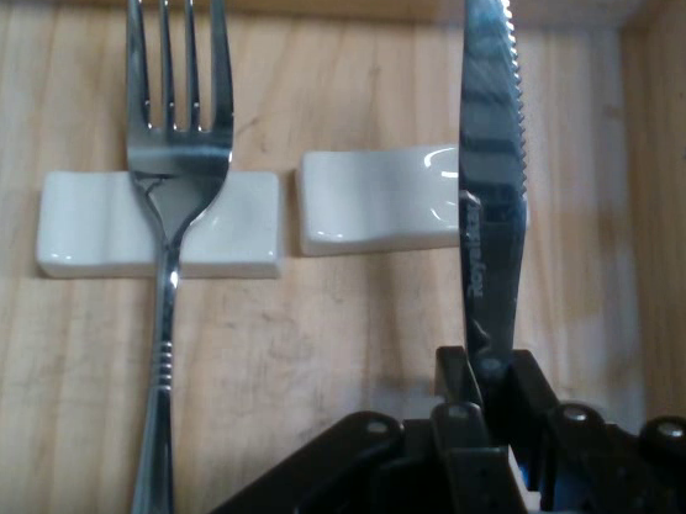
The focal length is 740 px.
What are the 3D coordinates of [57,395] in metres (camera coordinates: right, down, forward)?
(-0.090, 0.044, 0.238)

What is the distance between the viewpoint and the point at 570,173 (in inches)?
10.50

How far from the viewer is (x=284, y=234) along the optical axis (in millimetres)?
253

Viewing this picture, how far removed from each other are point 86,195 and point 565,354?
0.164 m

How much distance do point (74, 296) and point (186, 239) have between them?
44 millimetres

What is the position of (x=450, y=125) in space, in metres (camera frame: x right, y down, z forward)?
(0.039, -0.048, 0.270)

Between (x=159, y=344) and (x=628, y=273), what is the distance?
158mm

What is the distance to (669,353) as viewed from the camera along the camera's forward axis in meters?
0.243

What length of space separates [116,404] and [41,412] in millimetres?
23

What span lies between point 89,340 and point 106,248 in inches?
1.26

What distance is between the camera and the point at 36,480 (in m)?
0.231

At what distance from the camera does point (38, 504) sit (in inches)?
9.03

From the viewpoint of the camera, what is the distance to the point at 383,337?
24.8cm

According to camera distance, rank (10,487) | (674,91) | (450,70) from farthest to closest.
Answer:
(450,70), (674,91), (10,487)

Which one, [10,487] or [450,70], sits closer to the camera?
[10,487]

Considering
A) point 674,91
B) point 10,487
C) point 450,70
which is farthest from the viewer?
point 450,70

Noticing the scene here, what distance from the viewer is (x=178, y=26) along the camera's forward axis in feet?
0.866

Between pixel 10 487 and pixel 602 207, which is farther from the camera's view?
pixel 602 207

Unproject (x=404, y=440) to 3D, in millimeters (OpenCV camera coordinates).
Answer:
(11, 34, 136)

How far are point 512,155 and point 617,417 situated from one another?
11.8 cm

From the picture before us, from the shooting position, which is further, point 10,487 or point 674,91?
point 674,91

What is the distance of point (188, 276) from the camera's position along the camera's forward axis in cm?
24.6

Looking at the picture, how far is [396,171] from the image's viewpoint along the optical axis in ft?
0.807
